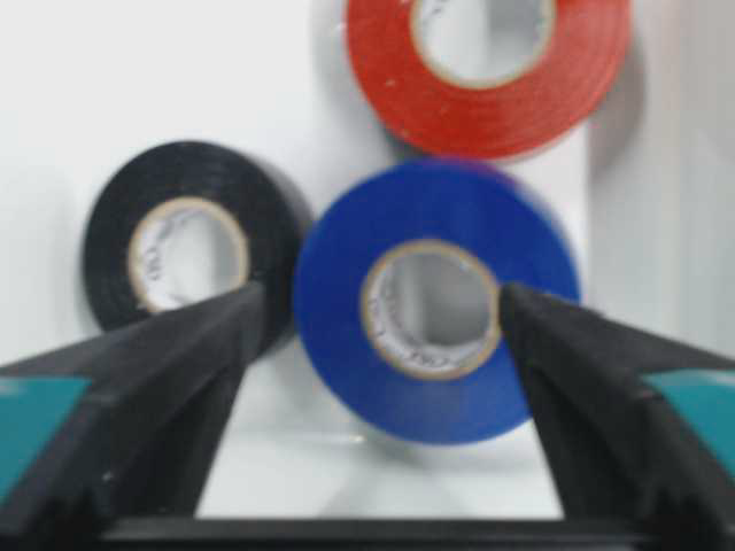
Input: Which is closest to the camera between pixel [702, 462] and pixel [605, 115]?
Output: pixel [702, 462]
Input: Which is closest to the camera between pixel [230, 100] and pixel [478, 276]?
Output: pixel [478, 276]
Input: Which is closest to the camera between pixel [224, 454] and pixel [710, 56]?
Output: pixel [710, 56]
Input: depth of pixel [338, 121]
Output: approx. 219 millimeters
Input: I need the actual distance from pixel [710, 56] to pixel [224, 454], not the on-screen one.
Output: approx. 181 millimeters
